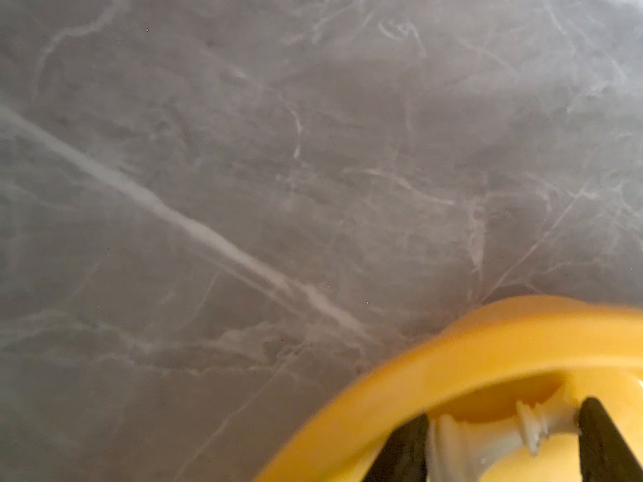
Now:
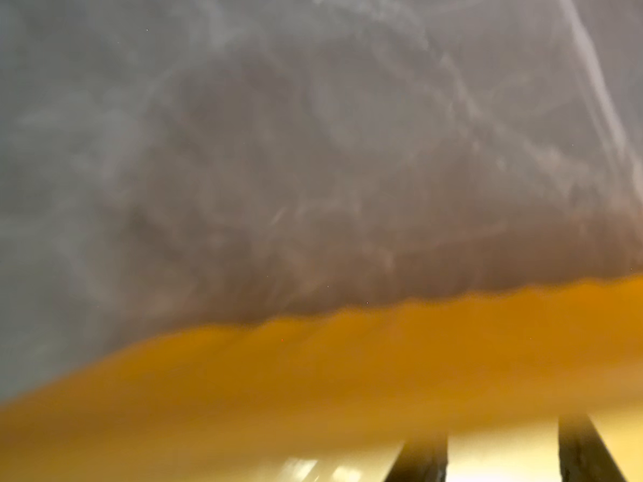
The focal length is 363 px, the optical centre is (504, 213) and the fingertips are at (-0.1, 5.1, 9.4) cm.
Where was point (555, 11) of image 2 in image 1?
[161, 224]
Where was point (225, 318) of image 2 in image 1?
out of view
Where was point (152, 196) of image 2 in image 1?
out of view
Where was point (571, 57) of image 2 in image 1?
[196, 249]
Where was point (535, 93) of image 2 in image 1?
[186, 298]
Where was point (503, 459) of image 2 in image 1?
out of view
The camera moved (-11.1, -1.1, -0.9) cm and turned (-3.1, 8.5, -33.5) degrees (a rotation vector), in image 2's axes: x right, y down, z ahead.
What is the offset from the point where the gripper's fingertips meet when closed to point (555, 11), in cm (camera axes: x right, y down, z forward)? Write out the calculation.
Match in image 1: (161, 224)
Lens distortion: small
With the camera's turn undone = (161, 224) rotated by (3.1, -8.5, 33.5) degrees = (108, -39)
Parallax in x = 108 - 555 = -447 px
Pixels from centre = 108 - 504 = -396 px
Depth = (focal length * move right - pixels from centre * move ahead) / parallax = (363 * (-11.1) - (-396) * (-0.9)) / (-447) = (-4029.3 - 356.4) / (-447) = -4385.7 / (-447) = 9.8 cm
Right of the camera: about 1.4 cm
Down from the camera: about -5.1 cm
Offset = (right, down, depth) - fingertips = (1.4, -5.1, 9.8) - (-0.1, 5.1, 9.4) = (1.5, -10.2, 0.4) cm
Between the fingers? no
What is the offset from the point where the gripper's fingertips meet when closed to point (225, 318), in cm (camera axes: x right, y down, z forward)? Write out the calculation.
Match in image 1: out of view, so can't triangulate
Depth: about 9.5 cm
Right of the camera = (x - centre x) * depth / focal length = (225 - 504) * 9.5 / 363 = -7.3 cm
Down from the camera = (y - centre y) * depth / focal length = (318 - 213) * 9.5 / 363 = 2.7 cm
Offset = (right, down, depth) - fingertips = (-7.3, 2.7, 9.5) - (-0.1, 5.1, 9.4) = (-7.2, -2.4, 0.1) cm
Between the fingers? no
